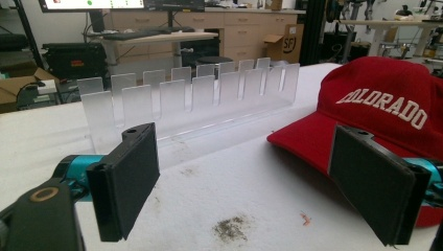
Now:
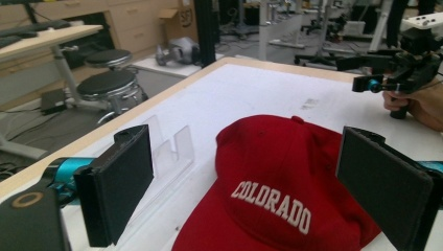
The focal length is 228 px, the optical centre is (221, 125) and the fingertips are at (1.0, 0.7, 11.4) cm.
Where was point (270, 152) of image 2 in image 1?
[386, 68]
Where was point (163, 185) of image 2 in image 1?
[261, 111]
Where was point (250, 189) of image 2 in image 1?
[359, 94]
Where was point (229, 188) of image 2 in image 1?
[334, 100]
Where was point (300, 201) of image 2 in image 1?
[416, 102]
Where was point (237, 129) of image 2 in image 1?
[348, 67]
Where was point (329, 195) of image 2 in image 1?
out of view
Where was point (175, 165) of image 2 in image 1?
[275, 101]
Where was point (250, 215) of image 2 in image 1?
[355, 112]
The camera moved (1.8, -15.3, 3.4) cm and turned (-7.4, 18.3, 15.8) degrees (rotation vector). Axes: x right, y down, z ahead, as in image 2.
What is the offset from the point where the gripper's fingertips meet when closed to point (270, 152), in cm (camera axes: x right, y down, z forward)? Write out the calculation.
Same point in image 1: (386, 68)
Lens distortion: small
With the camera's turn undone = (386, 68) rotated by (7.4, -18.3, -15.8) degrees = (277, 17)
Disparity in y = 17 - 152 = -135 px
Pixels from centre = 17 - 125 = -108 px
Depth = (focal length × move down - pixels from centre × move ahead) / disparity = (228 × (-15.3) - (-108) × 3.4) / (-135) = (-3488.4 - (-367.2)) / (-135) = -3121.2 / (-135) = 23.1 cm
Right of the camera = (x - centre x) × depth / focal length = (270 - 221) × 23.1 / 228 = 5.0 cm
Down from the camera = (y - centre y) × depth / focal length = (152 - 125) × 23.1 / 228 = 2.7 cm
Offset = (right, down, depth) - fingertips = (5.0, 2.7, 23.1) - (1.0, 0.7, 11.4) = (4.0, 2.0, 11.7) cm
Between the fingers? no
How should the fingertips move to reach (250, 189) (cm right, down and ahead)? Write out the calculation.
Same point in image 1: (359, 94)
Lens distortion: small
With the camera's turn undone = (359, 94) rotated by (7.4, -18.3, -15.8) degrees = (261, 45)
Disparity in y = 45 - 189 = -144 px
Pixels from centre = 45 - 125 = -80 px
Depth = (focal length × move down - pixels from centre × move ahead) / disparity = (228 × (-15.3) - (-80) × 3.4) / (-144) = (-3488.4 - (-272)) / (-144) = -3216.4 / (-144) = 22.3 cm
Right of the camera = (x - centre x) × depth / focal length = (250 - 221) × 22.3 / 228 = 2.8 cm
Down from the camera = (y - centre y) × depth / focal length = (189 - 125) × 22.3 / 228 = 6.3 cm
Offset = (right, down, depth) - fingertips = (2.8, 6.3, 22.3) - (1.0, 0.7, 11.4) = (1.8, 5.6, 10.9) cm
Between the fingers? no
